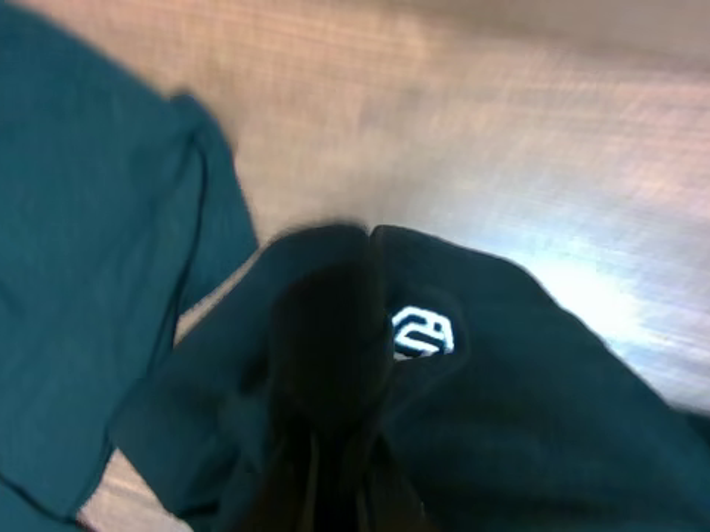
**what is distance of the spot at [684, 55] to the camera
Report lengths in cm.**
28.6

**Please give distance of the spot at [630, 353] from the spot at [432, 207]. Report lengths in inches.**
5.4

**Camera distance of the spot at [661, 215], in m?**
0.280

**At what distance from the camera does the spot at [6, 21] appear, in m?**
0.321

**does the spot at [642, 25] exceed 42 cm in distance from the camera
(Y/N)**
N.

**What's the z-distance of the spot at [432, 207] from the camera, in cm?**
29.1

